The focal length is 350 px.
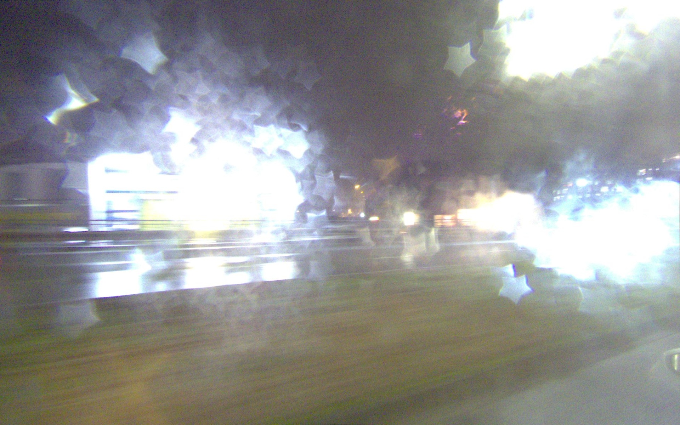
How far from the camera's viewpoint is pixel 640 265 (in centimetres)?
968

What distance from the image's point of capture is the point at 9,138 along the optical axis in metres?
11.5

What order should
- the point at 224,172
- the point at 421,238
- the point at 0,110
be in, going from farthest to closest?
the point at 224,172 → the point at 421,238 → the point at 0,110

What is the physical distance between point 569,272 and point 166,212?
26.2 m

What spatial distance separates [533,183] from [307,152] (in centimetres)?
1079

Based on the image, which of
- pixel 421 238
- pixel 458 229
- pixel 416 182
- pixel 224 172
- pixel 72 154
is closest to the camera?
pixel 421 238

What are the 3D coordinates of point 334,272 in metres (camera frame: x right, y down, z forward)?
(-0.19, 1.25, 7.89)

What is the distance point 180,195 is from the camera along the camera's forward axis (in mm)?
26826

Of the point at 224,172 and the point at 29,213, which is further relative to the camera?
the point at 224,172

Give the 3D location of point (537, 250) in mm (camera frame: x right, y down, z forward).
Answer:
(4525, 793, 8082)

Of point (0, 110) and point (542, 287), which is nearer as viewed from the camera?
point (542, 287)

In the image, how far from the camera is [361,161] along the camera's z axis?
16850mm

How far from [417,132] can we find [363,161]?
9.96 m

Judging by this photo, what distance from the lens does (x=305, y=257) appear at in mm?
12226

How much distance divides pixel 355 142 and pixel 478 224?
9145 millimetres

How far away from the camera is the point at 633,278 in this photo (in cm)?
732

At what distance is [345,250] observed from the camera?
52.3 ft

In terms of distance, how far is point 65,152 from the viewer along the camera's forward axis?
2204 cm

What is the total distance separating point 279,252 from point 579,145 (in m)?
10.6

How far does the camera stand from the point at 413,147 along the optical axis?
699 centimetres

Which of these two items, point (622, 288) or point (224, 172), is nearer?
point (622, 288)

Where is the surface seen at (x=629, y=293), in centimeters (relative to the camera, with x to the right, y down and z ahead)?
(486, 127, 591)

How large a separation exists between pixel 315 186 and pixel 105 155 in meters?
15.4
